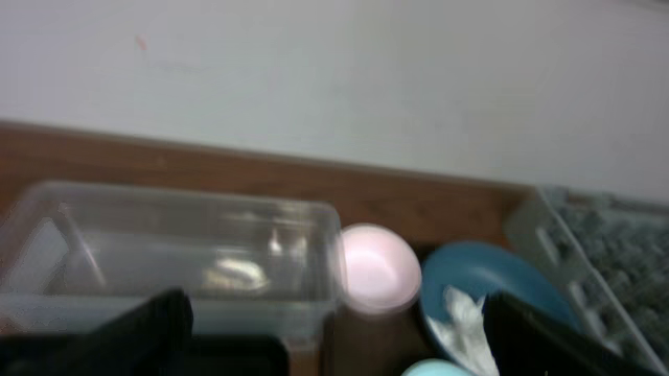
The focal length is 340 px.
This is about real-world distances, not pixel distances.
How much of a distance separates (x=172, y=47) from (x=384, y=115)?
13.25 inches

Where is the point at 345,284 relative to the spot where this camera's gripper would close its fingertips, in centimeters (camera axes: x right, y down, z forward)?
(0.9, 6.3, 24.5)

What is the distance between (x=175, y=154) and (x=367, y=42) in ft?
1.183

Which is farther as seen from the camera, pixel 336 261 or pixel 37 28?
pixel 37 28

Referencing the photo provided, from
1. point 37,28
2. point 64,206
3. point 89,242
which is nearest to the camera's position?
point 64,206

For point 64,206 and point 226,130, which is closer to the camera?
point 64,206

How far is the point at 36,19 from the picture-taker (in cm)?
43.9

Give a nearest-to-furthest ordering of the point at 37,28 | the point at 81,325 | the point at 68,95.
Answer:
the point at 81,325 → the point at 37,28 → the point at 68,95

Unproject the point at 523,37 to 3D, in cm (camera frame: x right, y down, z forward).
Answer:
(27.6, -22.5, 50.0)

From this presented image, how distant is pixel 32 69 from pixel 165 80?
0.180 m

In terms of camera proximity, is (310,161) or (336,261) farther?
(310,161)

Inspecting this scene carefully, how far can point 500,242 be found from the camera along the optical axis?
22.87 inches

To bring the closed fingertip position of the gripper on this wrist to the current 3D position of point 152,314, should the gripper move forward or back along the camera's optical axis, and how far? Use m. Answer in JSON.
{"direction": "back", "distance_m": 0.019}

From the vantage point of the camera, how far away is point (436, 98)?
56.4cm

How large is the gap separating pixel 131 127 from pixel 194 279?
306 millimetres

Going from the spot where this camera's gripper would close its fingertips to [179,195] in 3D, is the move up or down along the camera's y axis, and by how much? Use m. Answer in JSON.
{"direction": "up", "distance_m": 0.025}

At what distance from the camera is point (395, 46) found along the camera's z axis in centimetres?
49.6

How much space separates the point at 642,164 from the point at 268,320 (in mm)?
842

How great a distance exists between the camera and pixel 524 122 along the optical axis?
2.018 feet

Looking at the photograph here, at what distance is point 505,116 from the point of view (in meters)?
0.602

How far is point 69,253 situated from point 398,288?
40.7 centimetres

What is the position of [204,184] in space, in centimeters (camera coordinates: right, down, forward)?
(-21.0, -0.7, 53.7)

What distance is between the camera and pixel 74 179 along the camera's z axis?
1.607ft

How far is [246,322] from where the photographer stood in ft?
1.092

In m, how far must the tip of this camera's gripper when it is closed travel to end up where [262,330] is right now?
0.294

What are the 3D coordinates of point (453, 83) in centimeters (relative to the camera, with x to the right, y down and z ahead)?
(18.7, -17.0, 54.5)

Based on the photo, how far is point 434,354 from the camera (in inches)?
16.43
